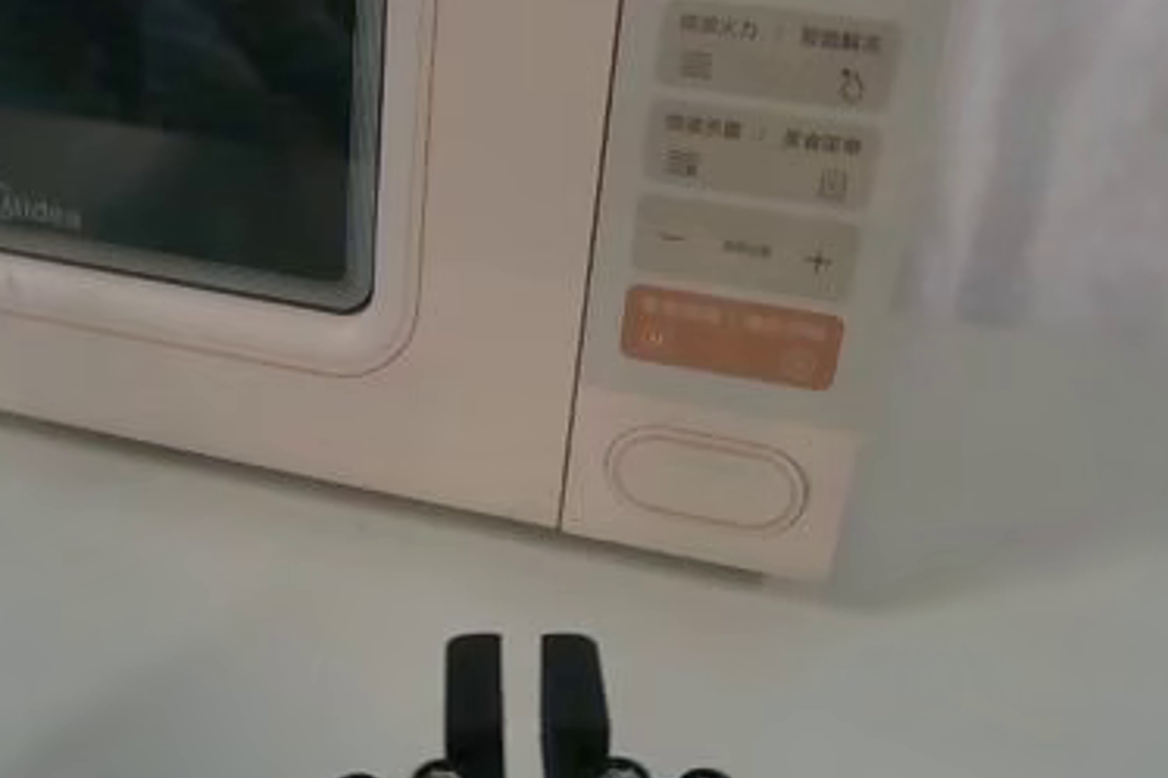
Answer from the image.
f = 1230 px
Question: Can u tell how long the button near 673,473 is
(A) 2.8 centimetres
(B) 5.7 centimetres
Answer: (B) 5.7 centimetres

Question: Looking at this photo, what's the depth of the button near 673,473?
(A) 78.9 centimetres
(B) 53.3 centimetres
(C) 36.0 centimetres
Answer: (C) 36.0 centimetres

